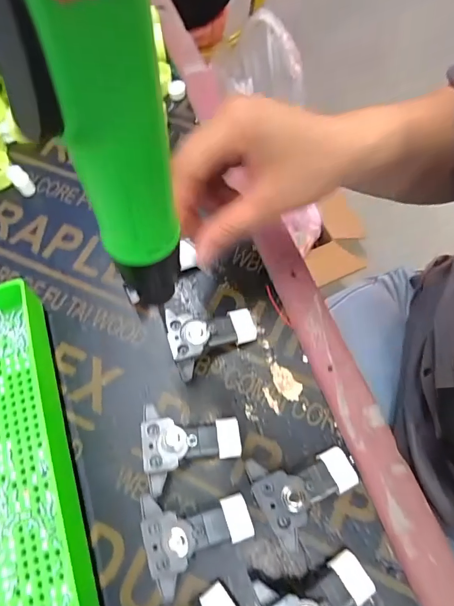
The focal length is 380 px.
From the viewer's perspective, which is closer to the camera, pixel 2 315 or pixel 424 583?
pixel 424 583

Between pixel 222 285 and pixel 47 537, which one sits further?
pixel 222 285

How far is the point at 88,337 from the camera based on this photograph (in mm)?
303

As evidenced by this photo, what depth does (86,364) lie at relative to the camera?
294 mm

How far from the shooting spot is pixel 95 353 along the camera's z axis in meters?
0.297

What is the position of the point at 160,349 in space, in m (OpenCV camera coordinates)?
(-0.052, 0.038, 0.297)

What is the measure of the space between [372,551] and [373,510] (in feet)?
0.079

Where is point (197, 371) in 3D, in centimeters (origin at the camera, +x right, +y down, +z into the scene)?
(-2.3, 5.3, 29.0)

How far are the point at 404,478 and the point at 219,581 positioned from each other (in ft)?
0.444

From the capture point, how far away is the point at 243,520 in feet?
0.773

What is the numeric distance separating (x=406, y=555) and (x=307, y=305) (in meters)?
0.174

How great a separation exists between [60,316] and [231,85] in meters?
0.732

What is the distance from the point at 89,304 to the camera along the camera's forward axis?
1.037 feet

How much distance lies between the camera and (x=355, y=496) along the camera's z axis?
250 mm

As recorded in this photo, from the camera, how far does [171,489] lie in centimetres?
25.4

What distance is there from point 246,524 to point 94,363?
0.160 m

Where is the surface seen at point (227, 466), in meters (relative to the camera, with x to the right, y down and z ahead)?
(0.000, 0.112, 0.254)

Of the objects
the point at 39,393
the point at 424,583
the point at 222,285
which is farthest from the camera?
the point at 222,285

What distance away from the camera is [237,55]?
841mm

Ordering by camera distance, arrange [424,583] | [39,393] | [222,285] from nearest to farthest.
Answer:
[424,583]
[39,393]
[222,285]

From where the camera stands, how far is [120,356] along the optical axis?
29.5cm

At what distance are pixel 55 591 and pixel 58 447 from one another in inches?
3.43
